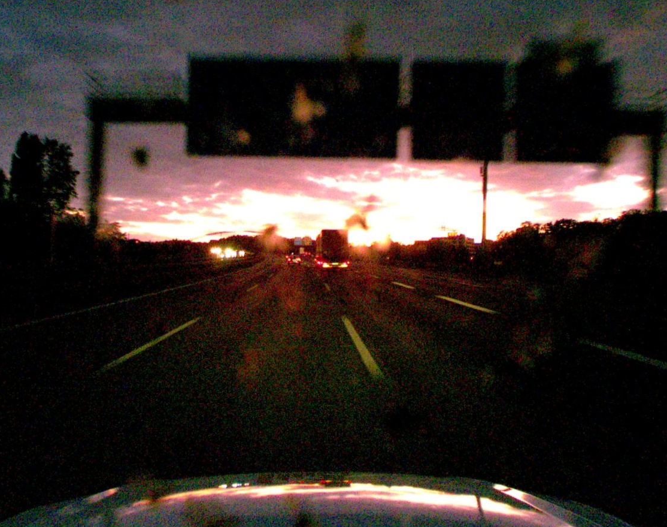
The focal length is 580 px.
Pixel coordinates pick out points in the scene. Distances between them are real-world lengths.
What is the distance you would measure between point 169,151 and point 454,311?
1453cm

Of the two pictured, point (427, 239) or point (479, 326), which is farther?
point (427, 239)

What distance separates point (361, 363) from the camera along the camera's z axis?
27.0 ft

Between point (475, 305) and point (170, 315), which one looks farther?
point (475, 305)

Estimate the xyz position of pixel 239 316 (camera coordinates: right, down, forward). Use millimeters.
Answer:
(-2431, 1358, 14999)

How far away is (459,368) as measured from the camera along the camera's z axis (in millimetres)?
7845

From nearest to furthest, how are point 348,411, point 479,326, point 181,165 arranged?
point 348,411, point 479,326, point 181,165

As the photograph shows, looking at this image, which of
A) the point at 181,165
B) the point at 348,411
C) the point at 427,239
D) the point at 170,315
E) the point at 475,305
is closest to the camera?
the point at 348,411

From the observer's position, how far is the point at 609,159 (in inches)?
964

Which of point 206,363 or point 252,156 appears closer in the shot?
point 206,363

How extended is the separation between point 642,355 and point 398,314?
6749mm

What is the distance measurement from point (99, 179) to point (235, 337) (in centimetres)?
1716

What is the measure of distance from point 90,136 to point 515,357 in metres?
21.9

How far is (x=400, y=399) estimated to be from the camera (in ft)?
20.6

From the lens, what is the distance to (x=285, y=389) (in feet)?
21.9

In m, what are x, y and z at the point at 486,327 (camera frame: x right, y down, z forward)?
(3.14, 1.30, 12.19)

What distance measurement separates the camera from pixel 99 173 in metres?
25.0

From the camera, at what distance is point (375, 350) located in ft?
30.5

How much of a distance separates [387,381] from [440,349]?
2.53 m

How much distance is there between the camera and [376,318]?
13929mm

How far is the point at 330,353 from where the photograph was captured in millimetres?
9204

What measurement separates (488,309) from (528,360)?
305 inches

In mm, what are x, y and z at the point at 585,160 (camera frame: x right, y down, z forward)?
(10322, -4162, 24500)
